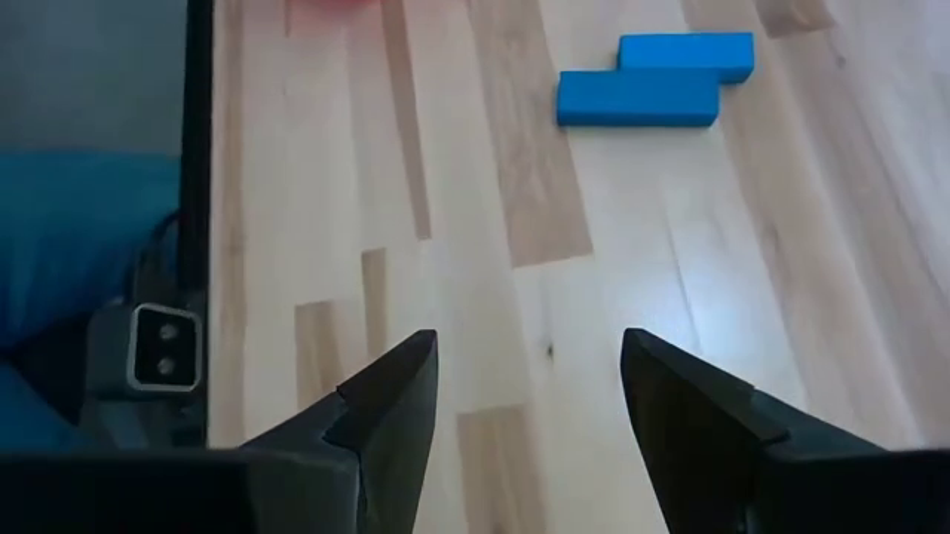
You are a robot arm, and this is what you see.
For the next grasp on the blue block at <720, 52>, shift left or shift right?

Right, that's it.

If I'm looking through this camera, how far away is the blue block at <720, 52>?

It's about 27.5cm away.

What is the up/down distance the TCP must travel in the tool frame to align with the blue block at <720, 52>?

You need 7.7cm up.

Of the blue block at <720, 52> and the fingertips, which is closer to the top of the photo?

The blue block at <720, 52> is closer to the top edge than the fingertips.

